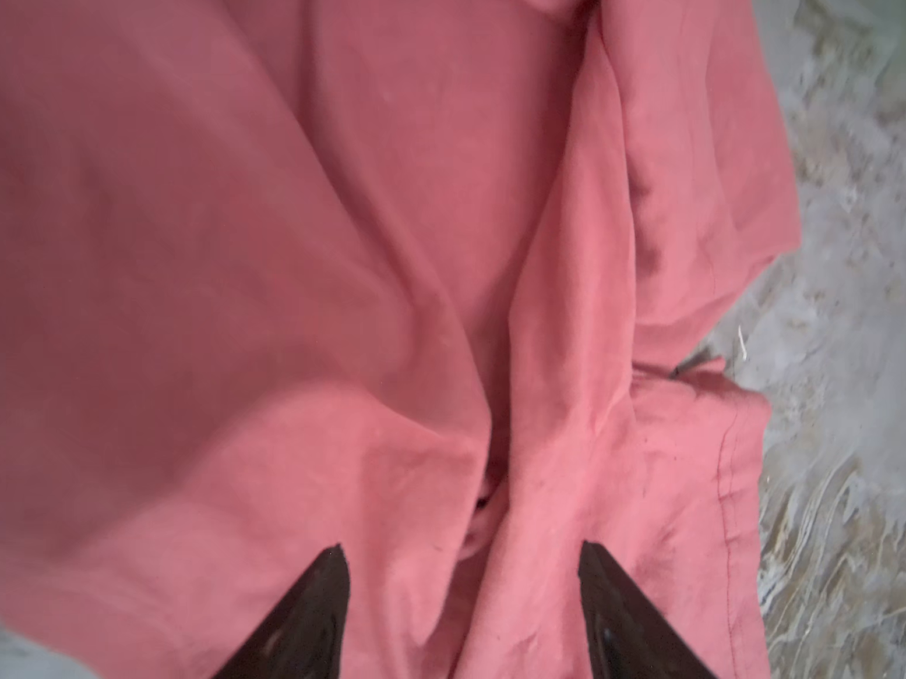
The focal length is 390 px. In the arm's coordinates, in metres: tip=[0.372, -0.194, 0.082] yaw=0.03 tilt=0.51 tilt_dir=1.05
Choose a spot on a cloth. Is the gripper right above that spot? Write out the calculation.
Cloth: pixel (334, 243)
Where the gripper would land: (414, 476)
Gap right in the image ≈ -0.029 m
Gap up in the image ≈ 0.085 m
Image right, in the arm's axes = (cos(yaw), sin(yaw)) = (cos(0.03), sin(0.03)) = (1.000, 0.030)
Image up, in the arm's axes = (-sin(yaw), cos(yaw)) = (-0.030, 1.000)
Move = gap right × image right + gap up × image up = -0.029 × (1.000, 0.030) + 0.085 × (-0.030, 1.000) = (-0.032, 0.084) m
New position = tip + move = (0.372, -0.194) + (-0.032, 0.084) = (0.340, -0.110) m
Distance to move = √((-0.032)² + 0.084²) = 0.090 m
Lined up (within 0.02 m)? 0.090 ≥ 0.02, so no
